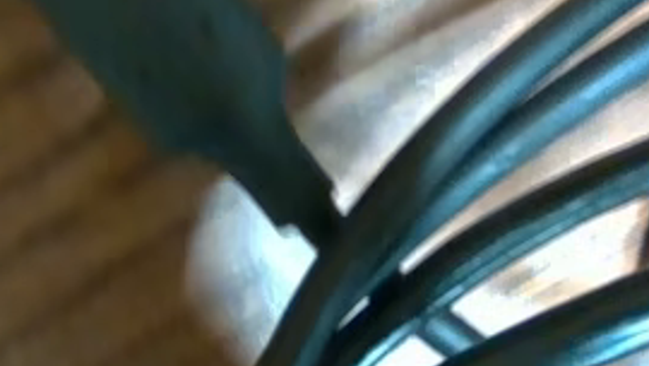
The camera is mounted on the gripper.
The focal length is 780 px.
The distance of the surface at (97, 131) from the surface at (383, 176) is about 1 inch.
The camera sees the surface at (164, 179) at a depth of 3 inches.
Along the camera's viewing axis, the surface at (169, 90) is 3 inches out.
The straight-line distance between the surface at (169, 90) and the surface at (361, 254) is 1 inch.
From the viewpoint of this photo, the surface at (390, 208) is 3 inches away.
